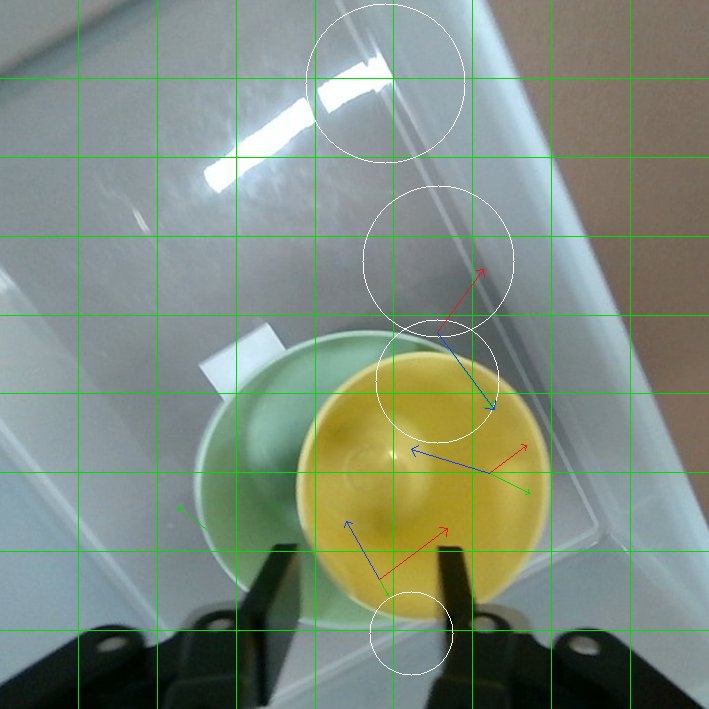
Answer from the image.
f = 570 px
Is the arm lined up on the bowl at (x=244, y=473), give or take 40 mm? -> No
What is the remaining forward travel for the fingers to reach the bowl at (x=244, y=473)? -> 78 mm
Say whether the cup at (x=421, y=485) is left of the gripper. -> No
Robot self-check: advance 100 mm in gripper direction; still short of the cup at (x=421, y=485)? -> No
